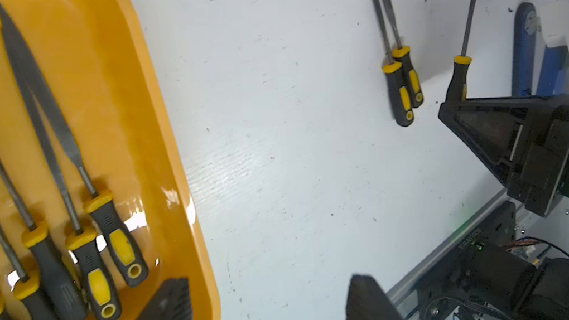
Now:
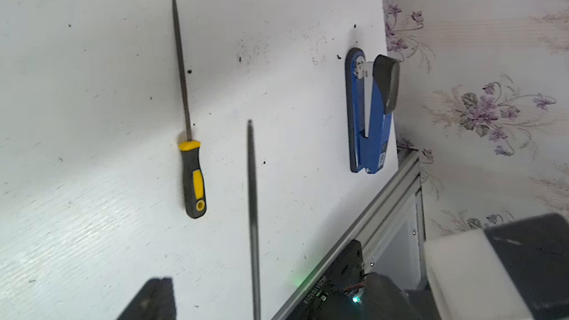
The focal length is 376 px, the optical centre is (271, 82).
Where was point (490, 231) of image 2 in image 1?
moved
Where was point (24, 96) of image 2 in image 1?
[279, 7]
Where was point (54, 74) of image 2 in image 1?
out of view
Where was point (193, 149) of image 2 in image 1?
[395, 72]
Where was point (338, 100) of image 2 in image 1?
[505, 54]
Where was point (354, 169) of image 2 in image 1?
hidden
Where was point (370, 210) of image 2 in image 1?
hidden
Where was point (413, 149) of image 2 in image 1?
out of view
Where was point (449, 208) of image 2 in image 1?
out of view
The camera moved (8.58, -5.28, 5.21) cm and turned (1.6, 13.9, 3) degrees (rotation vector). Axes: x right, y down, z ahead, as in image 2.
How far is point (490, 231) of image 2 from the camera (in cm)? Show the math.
Same point in image 1: it moved, so can't triangulate
Depth by eye ≈ 12.4 cm
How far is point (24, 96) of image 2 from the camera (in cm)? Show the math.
Same point in image 1: (279, 7)
Lens distortion: small
With the camera's turn undone = (279, 7) rotated by (-1.6, -13.9, -3) degrees = (183, 18)
Disparity in x = 183 - 24 = 159 px
Pixels from centre = 183 - 271 = -88 px
Depth = (focal length * move right - pixels from centre * move ahead) / disparity = (376 * 8.58 - (-88) * 5.21) / 159 = (3226.08 - (-458.48)) / 159 = 3684.56 / 159 = 23.2 cm
